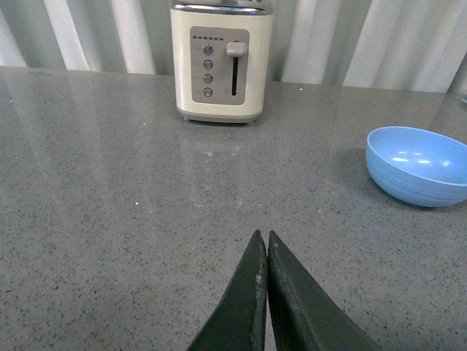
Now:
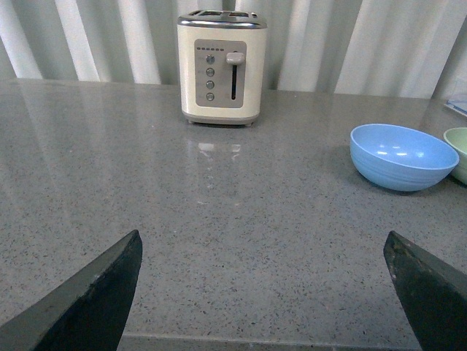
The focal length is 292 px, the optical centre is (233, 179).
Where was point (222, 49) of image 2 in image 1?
[221, 38]
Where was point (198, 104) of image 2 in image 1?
[194, 100]
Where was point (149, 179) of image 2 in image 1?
[137, 189]
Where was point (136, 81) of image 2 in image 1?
[129, 70]
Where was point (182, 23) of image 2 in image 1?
[176, 7]
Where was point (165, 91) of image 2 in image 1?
[159, 83]
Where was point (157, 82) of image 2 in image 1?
[151, 72]
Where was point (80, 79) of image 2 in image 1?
[68, 68]
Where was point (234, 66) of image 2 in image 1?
[235, 58]
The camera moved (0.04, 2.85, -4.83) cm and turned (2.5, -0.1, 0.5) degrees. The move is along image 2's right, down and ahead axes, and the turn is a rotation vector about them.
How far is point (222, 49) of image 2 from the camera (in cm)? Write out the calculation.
Same point in image 1: (221, 38)
Lens distortion: small
With the camera's turn undone = (221, 38) rotated by (-2.5, 0.1, -0.5) degrees = (221, 54)
Disparity in y = 54 − 49 = 5 px, too small to triangulate
Depth ≈ 46.3 cm
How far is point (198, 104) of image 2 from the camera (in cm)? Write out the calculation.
Same point in image 1: (194, 100)
Lens distortion: small
With the camera's turn undone = (194, 100) rotated by (-2.5, 0.1, -0.5) degrees = (194, 114)
Disparity in y = 114 − 104 = 10 px
Pixels from centre = 114 − 179 = -65 px
Depth = (focal length × move down − pixels from centre × move ahead) ÷ disparity = (292 × 2.85 − (-65) × (-4.83)) ÷ 10 = (832.2 − 313.95) ÷ 10 = 518.25 ÷ 10 = 51.8 cm
